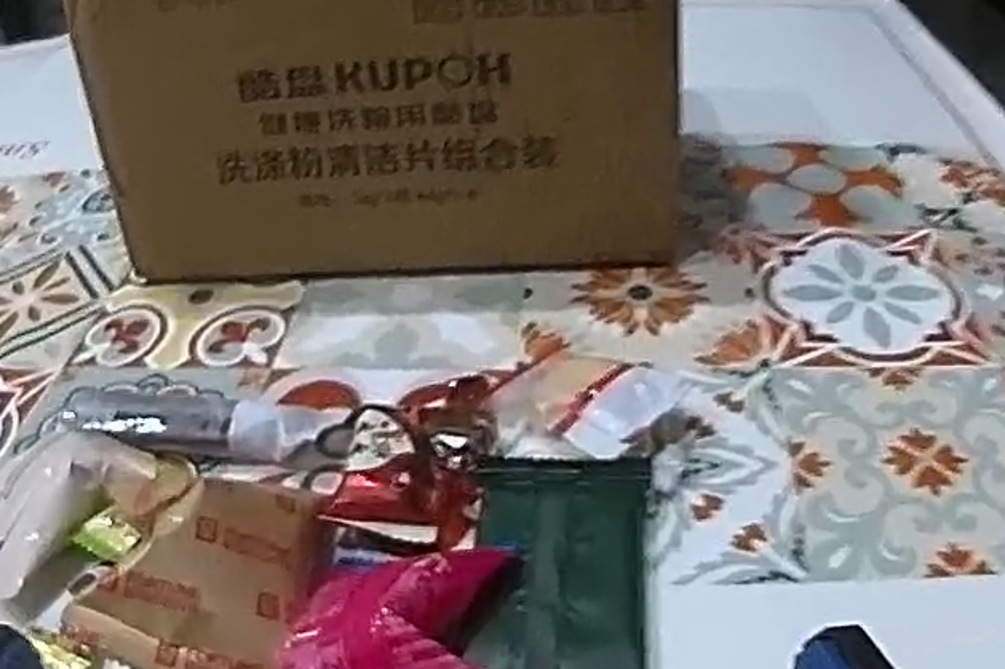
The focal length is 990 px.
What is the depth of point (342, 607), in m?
0.231
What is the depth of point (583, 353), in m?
0.352
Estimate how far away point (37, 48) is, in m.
0.796
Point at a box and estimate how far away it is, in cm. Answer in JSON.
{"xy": [353, 66], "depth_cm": 35.2}
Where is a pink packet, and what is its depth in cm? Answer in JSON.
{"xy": [363, 663], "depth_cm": 21.8}
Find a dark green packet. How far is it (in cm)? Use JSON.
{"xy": [558, 642], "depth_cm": 24.4}
